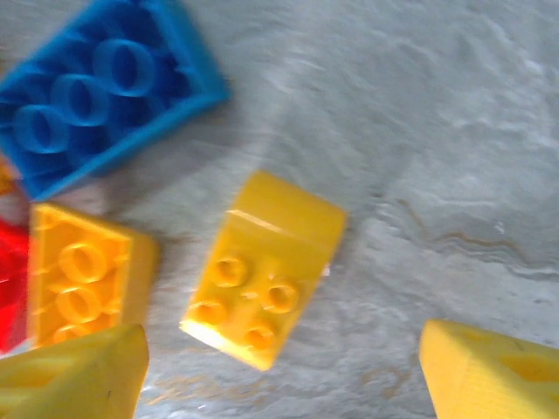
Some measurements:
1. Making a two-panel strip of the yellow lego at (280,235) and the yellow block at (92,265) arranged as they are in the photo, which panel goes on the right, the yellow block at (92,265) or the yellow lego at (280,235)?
the yellow lego
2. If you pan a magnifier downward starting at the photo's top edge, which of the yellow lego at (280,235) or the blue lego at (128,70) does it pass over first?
the blue lego
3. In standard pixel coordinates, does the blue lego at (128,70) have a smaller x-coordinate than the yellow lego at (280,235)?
yes
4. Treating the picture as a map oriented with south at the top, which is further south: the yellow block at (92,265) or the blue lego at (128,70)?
the blue lego
